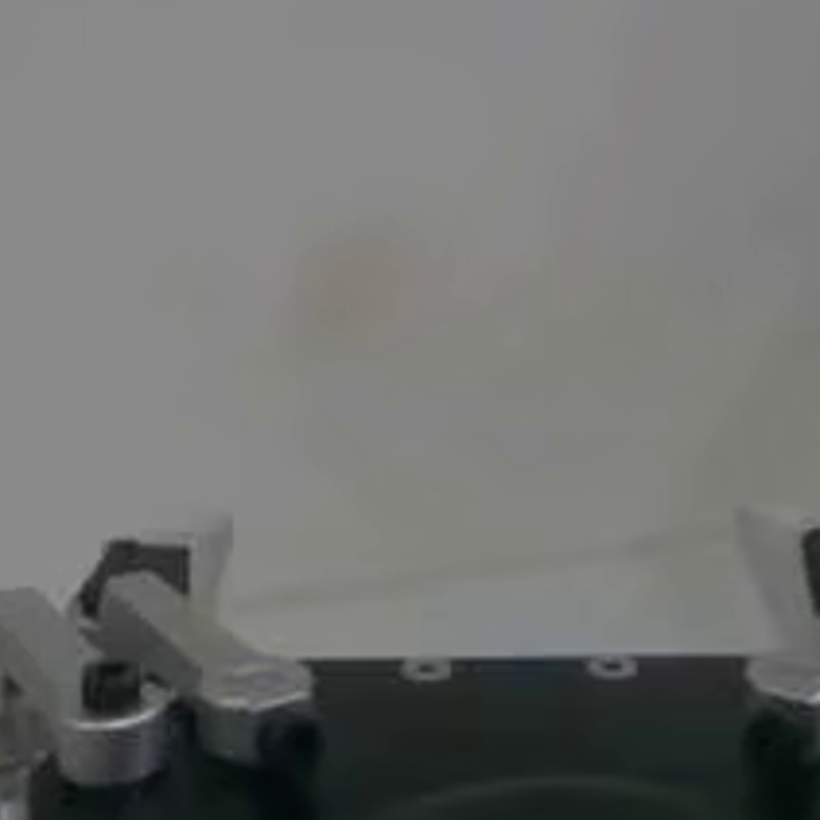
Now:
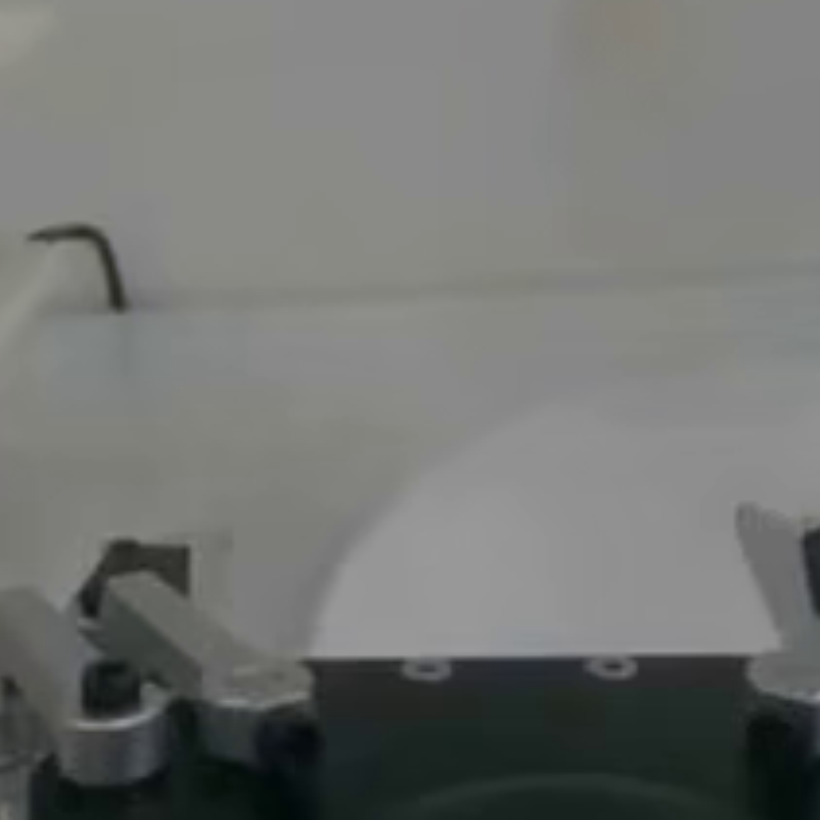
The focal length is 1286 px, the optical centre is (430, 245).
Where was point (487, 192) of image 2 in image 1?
[232, 506]
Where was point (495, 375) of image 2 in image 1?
hidden
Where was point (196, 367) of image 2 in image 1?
out of view
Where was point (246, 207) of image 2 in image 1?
out of view
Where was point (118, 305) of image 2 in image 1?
out of view
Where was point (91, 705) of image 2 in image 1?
on the gripper
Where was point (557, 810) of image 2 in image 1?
on the gripper
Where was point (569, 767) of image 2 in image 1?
on the gripper
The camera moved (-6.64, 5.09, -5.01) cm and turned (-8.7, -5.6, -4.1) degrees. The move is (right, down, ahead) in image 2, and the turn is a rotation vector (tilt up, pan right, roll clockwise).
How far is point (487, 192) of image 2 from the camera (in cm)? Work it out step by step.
In image 1: (232, 506)
Lens distortion: small
Corrected for the turn = (232, 506) rotated by (8.7, 5.6, 4.1) degrees = (351, 296)
Parallax in x = 351 − 487 = -136 px
Pixels from centre = 351 − 430 = -79 px
Depth = (focal length × move right − pixels from centre × move ahead) ÷ parallax = (1286 × (-6.64) − (-79) × (-5.01)) ÷ (-136) = (-8539.04 − 395.79) ÷ (-136) = -8934.83 ÷ (-136) = 65.7 cm
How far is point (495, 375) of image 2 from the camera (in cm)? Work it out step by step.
In image 1: hidden, so can't triangulate
Estimated depth ≈ 55.8 cm
